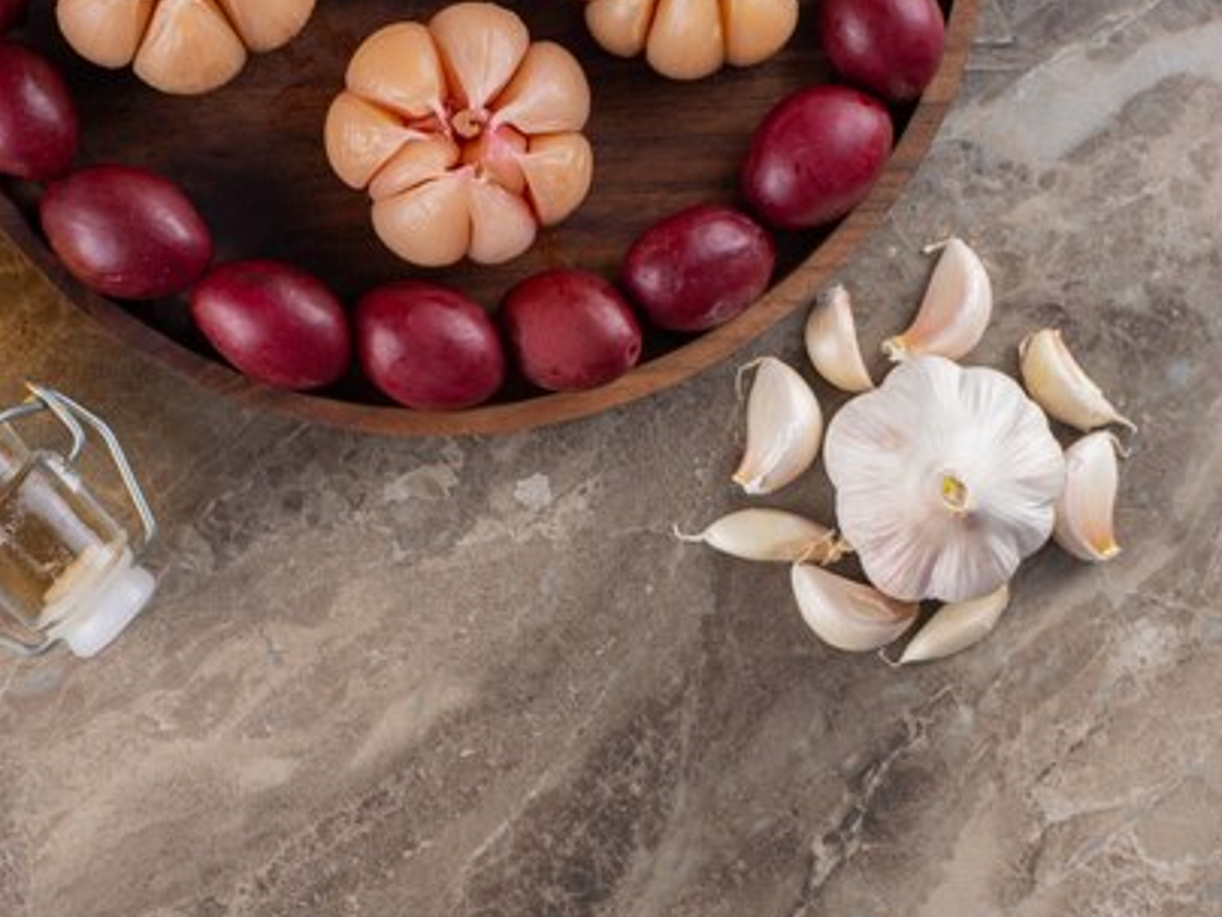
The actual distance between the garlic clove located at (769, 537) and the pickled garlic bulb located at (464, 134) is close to 12.1cm.
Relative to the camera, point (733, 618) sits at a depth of 63.7cm.
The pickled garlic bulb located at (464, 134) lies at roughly 58.1cm from the camera.
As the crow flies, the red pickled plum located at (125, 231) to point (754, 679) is 18.1cm.
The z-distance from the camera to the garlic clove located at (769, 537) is 63.1cm.
